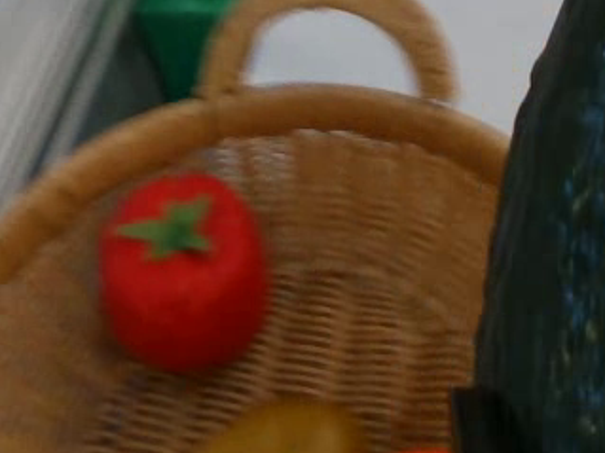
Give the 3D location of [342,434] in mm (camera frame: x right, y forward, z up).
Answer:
(14, 404, -74)

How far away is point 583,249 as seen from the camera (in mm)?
169

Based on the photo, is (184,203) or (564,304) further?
(184,203)

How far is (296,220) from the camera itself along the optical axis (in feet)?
1.67

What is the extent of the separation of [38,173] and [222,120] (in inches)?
8.76

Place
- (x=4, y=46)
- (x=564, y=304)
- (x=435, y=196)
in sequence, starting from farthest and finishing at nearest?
1. (x=4, y=46)
2. (x=435, y=196)
3. (x=564, y=304)

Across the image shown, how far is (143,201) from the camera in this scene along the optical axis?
460mm

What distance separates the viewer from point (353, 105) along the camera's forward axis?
0.48 m

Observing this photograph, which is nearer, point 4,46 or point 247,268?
point 247,268

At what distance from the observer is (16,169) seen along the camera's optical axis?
653 millimetres

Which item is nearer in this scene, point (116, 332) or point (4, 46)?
point (116, 332)

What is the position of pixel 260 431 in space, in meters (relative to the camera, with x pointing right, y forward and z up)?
(-0.015, 0.402, -0.072)

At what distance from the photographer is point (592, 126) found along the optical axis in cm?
17.1

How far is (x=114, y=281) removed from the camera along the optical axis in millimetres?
438

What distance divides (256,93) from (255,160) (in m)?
0.03

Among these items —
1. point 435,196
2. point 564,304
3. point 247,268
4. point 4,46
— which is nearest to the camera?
point 564,304

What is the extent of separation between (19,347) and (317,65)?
0.791ft

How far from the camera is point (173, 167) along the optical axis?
49.2cm

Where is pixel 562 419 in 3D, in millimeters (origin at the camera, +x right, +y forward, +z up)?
(38, 165, -28)

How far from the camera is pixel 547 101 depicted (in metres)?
0.18

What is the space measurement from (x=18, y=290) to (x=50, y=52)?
10.44 inches

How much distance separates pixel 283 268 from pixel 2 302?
11.8 cm

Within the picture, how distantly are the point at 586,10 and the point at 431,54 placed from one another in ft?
0.90
